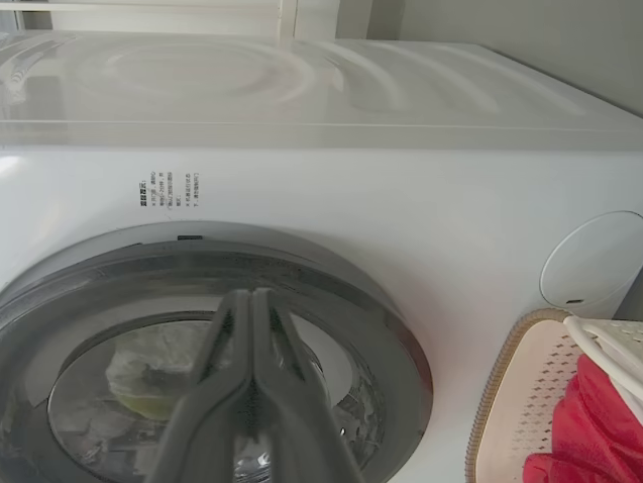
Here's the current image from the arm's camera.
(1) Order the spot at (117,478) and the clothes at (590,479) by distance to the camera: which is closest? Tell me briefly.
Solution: Closer: the clothes at (590,479)
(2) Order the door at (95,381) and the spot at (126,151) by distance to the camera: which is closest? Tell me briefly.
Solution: Closer: the spot at (126,151)
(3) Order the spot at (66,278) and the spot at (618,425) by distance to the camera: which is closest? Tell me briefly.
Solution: Closer: the spot at (66,278)
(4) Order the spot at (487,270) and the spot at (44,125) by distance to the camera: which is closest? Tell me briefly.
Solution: Closer: the spot at (44,125)
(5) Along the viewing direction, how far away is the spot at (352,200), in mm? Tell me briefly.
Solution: Depth: 381 millimetres.
